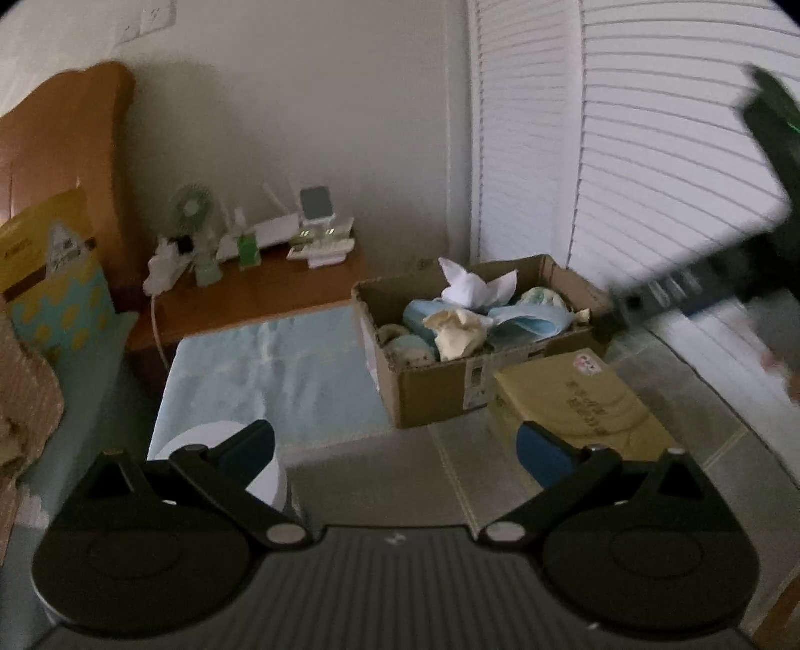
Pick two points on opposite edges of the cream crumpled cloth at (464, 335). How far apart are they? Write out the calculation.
True size ≈ 4.1 cm
Opposite edges: (451, 307), (473, 353)
Size in pixels = sqrt((473 - 451)^2 + (353 - 307)^2) = 51 px
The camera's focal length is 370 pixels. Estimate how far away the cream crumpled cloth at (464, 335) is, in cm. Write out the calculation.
Depth = focal length * true size / size in pixels = 370 * 4.1 / 51 = 29.7 cm
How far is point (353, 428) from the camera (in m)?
0.310
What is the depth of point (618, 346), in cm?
36.4
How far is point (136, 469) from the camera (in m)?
0.072
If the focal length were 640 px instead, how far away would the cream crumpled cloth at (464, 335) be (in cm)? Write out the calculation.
Depth = focal length * true size / size in pixels = 640 * 4.1 / 51 = 51.5 cm
